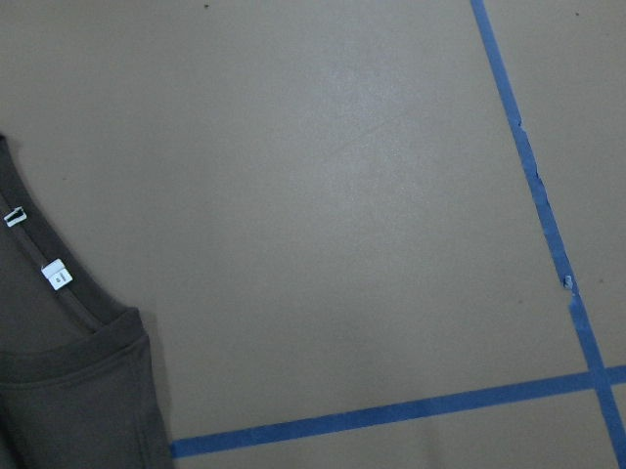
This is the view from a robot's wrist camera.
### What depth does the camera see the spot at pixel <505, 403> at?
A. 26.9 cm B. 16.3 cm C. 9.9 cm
A. 26.9 cm

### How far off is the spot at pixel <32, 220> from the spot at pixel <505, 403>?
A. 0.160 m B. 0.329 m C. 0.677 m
B. 0.329 m

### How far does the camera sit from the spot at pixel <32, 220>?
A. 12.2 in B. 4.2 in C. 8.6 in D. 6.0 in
A. 12.2 in

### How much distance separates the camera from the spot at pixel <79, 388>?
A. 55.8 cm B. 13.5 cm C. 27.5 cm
C. 27.5 cm

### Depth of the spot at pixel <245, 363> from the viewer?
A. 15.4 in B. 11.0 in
B. 11.0 in

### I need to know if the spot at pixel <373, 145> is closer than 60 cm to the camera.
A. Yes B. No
A. Yes

